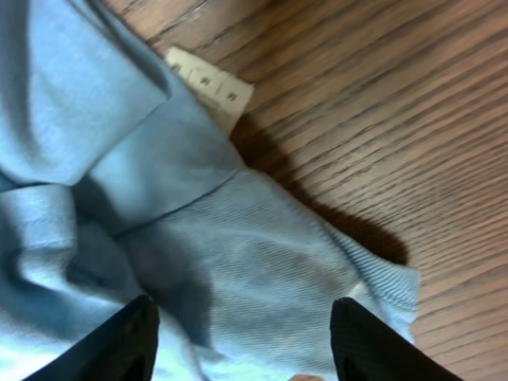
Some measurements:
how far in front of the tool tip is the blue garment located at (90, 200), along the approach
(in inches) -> 1.1 inches
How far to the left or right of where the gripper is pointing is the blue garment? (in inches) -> 2.0 inches left
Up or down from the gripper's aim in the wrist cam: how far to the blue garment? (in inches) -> 0.8 inches up
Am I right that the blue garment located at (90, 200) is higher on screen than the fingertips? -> yes
